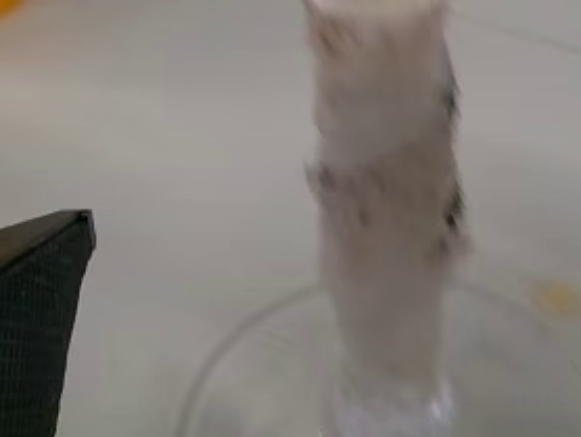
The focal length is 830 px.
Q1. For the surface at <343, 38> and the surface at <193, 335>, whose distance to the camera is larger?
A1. surface at <193, 335>

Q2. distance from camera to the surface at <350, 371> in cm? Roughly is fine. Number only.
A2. 12

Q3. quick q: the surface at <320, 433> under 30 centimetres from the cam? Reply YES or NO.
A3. YES

